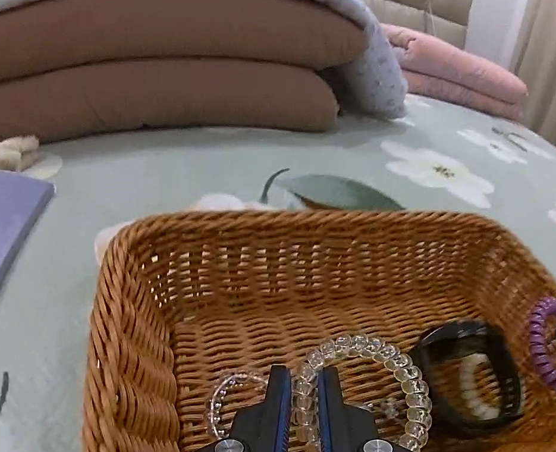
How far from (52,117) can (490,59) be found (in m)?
2.399

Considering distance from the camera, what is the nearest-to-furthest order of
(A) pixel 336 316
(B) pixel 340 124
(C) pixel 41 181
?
(A) pixel 336 316 → (C) pixel 41 181 → (B) pixel 340 124

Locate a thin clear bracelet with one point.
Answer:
(214, 402)

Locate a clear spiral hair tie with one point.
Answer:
[391,358]

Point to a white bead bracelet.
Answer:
[478,394]

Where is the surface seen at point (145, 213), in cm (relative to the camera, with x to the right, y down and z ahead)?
(-12.3, -1.4, 32.9)

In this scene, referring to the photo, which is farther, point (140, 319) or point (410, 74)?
point (410, 74)

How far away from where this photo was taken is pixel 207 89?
1.622 ft

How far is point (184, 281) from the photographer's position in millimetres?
214

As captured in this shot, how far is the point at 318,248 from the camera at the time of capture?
0.233m

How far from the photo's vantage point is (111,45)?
422mm

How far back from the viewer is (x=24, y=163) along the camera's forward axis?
14.56 inches

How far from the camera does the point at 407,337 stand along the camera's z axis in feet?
0.717

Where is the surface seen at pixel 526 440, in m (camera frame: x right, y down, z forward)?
(0.137, 0.114, 0.142)

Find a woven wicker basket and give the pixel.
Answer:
[255, 254]

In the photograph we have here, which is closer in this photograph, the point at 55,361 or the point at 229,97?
the point at 55,361

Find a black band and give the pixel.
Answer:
(468, 345)

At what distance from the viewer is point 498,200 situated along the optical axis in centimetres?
48.6

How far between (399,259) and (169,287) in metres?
0.157

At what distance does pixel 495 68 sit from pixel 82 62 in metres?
1.387

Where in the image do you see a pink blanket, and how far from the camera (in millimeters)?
[457, 70], 1117 millimeters

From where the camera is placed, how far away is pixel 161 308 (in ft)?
0.672

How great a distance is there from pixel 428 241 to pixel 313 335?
0.113m
